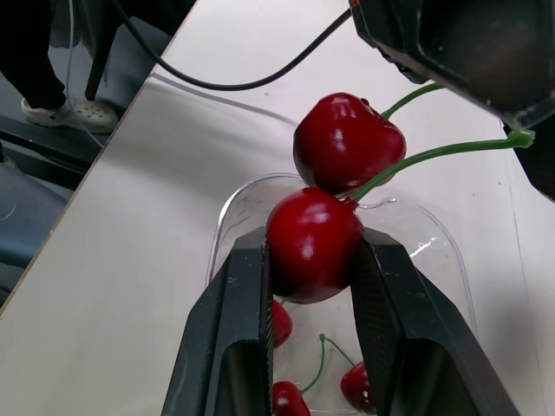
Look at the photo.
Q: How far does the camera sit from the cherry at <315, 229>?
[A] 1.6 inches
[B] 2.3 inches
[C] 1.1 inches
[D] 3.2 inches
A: D
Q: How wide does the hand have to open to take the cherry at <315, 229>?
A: 0.9 inches.
